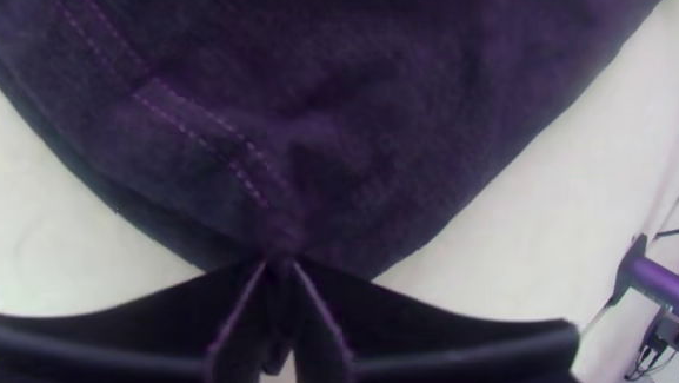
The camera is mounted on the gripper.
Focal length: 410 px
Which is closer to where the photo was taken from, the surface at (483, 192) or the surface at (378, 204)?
The surface at (378, 204), by the look of it.
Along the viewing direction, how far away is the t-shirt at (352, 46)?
I'd say 110 mm.
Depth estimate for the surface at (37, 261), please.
91 mm from the camera.
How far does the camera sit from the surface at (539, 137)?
About 161 mm from the camera.
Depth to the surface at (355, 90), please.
Its depth is about 115 mm.
